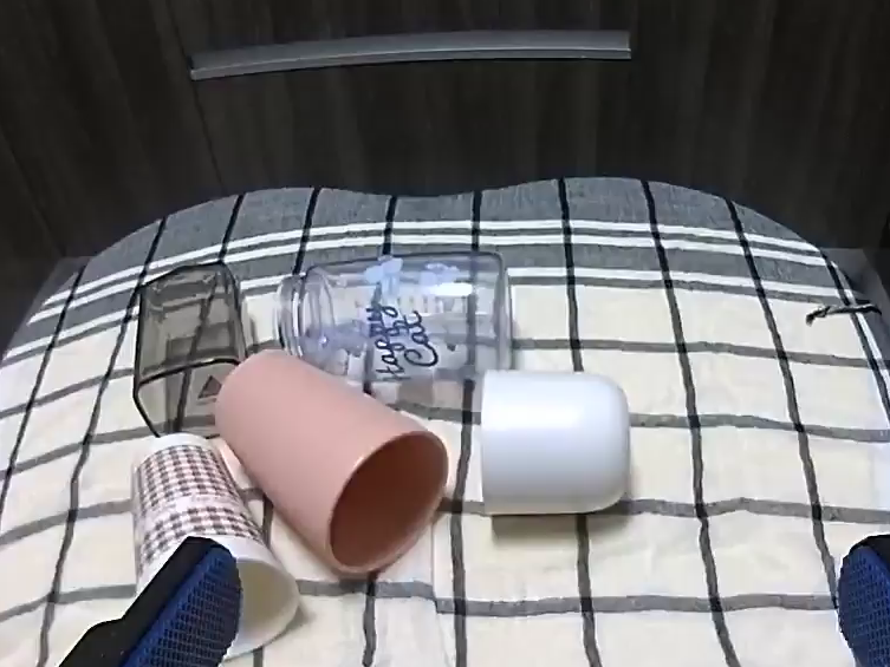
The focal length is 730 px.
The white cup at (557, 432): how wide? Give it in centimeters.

The width across the white cup at (557, 432) works out to 6.5 cm.

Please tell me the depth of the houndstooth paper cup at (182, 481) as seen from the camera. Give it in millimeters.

The houndstooth paper cup at (182, 481) lies at roughly 296 mm from the camera.

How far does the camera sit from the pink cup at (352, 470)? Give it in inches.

The pink cup at (352, 470) appears at a camera distance of 11.1 in.

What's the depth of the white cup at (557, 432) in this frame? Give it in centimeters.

The range from the camera to the white cup at (557, 432) is 31.1 cm.

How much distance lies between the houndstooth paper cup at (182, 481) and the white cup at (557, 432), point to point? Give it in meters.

Going straight from the houndstooth paper cup at (182, 481) to the white cup at (557, 432) covers 0.171 m.

